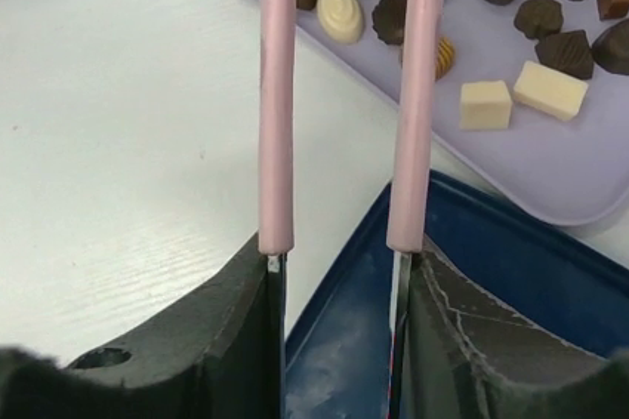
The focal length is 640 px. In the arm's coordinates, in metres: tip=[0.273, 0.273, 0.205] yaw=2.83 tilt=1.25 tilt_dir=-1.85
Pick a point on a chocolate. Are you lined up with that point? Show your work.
Chocolate: at (622, 46)
Spot straight below the gripper: (372, 327)
Gap right in the image ≈ 0.139 m
Gap up in the image ≈ 0.146 m
Image right, in the arm's axes = (cos(yaw), sin(yaw)) = (cos(2.83), sin(2.83)) = (-0.952, 0.307)
Image up, in the arm's axes = (-sin(yaw), cos(yaw)) = (-0.307, -0.952)
Move = gap right · image right + gap up · image up = 0.139 · (-0.952, 0.307) + 0.146 · (-0.307, -0.952) = (-0.177, -0.096) m
Target = tip + move = (0.273, 0.273) + (-0.177, -0.096) = (0.096, 0.177) m
Length of the move = √((-0.177)² + (-0.096)²) = 0.201 m
Lined up (within 0.02 m)? 0.201 ≥ 0.02, so no
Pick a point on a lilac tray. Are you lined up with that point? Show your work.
Lilac tray: at (564, 168)
Spot straight below the gripper: (372, 327)
Gap right in the image ≈ 0.105 m
Gap up in the image ≈ 0.083 m
Image right, in the arm's axes = (cos(yaw), sin(yaw)) = (cos(2.83), sin(2.83)) = (-0.952, 0.307)
Image up, in the arm's axes = (-sin(yaw), cos(yaw)) = (-0.307, -0.952)
Move = gap right · image right + gap up · image up = 0.105 · (-0.952, 0.307) + 0.083 · (-0.307, -0.952) = (-0.125, -0.047) m
Target = tip + move = (0.273, 0.273) + (-0.125, -0.047) = (0.148, 0.226) m
Length of the move = √((-0.125)² + (-0.047)²) = 0.134 m
Lined up (within 0.02 m)? 0.134 ≥ 0.02, so no
